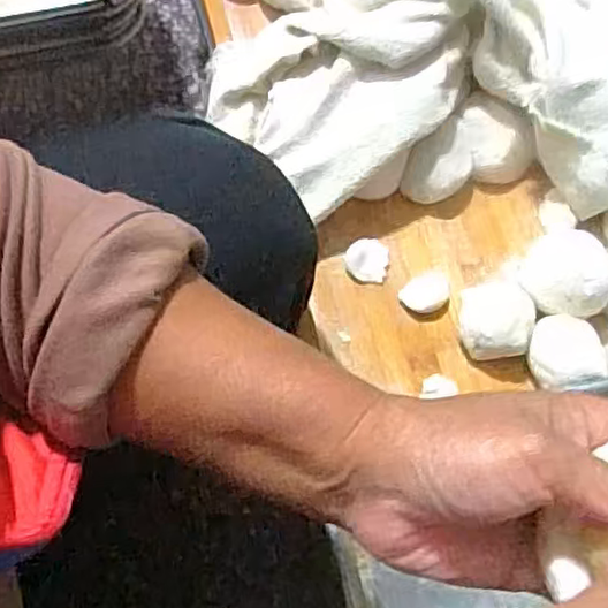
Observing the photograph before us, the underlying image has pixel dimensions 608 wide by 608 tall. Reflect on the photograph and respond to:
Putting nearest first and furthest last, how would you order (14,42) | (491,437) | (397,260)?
(491,437), (14,42), (397,260)

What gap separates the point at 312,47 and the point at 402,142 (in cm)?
9.1

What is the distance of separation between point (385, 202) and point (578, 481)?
1.013ft

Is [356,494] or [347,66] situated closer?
[356,494]

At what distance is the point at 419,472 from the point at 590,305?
27.1 centimetres

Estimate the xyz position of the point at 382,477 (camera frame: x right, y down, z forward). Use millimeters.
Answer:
(28, 63, 279)

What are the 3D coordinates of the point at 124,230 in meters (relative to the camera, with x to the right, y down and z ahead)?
(-0.070, -0.029, 0.285)

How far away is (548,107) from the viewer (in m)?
0.502

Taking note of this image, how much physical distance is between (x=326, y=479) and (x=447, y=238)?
0.289m

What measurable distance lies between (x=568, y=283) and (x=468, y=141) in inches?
4.73

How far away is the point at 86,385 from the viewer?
0.278m

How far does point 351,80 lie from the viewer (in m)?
0.495

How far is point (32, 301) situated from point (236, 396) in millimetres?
85

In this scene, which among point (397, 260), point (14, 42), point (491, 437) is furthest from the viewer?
point (397, 260)

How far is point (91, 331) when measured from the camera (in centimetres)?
27.3

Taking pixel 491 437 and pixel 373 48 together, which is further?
pixel 373 48

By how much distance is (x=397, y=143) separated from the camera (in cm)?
49.0

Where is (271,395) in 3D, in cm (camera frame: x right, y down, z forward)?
(-1.3, 3.4, 28.5)

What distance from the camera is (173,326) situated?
0.286 metres

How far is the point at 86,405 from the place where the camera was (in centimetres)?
28.2

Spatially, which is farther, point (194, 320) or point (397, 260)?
point (397, 260)

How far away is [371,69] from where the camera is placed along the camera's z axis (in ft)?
1.616

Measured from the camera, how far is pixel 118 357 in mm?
277
